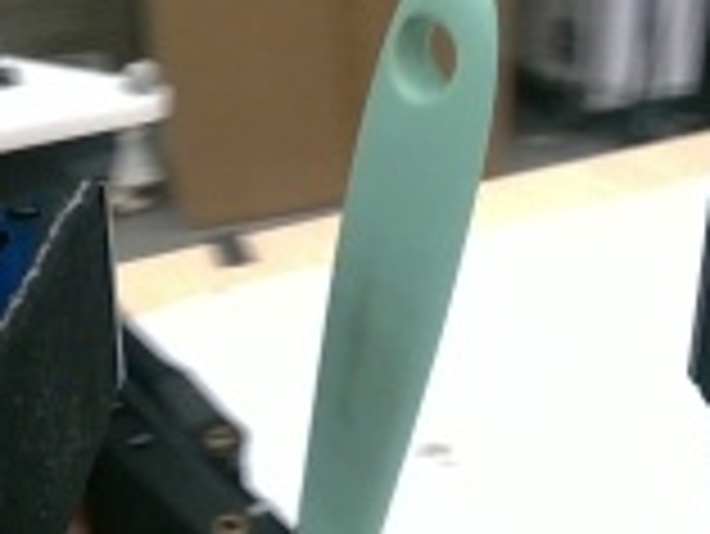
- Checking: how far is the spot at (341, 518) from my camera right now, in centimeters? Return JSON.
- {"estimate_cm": 12.4}
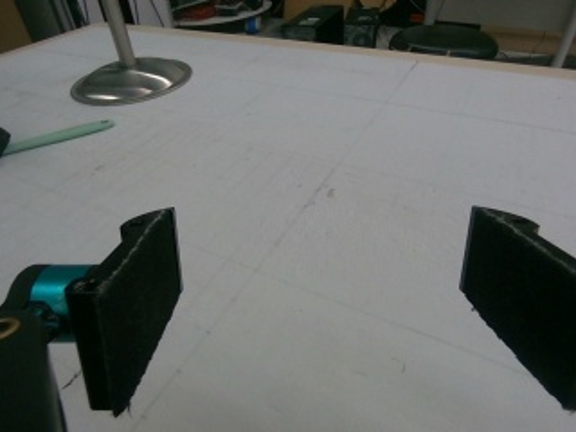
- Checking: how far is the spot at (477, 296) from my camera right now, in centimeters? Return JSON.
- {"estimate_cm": 9.7}
